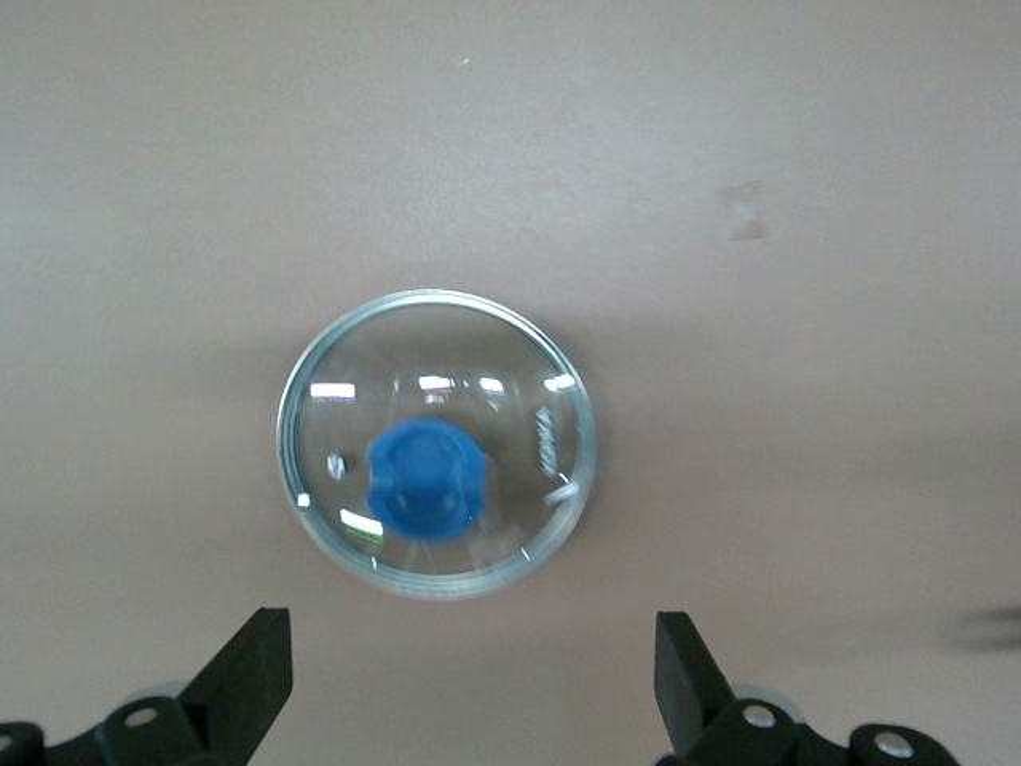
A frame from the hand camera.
bigger irl out of the blue knob at (x=426, y=466) and the lid at (x=437, y=430): the lid
the location of the blue knob at (x=426, y=466) relative to the lid at (x=437, y=430), in camera left/right, up/down, forward/back: 0.5 cm to the left, 1.8 cm down and 0.1 cm back
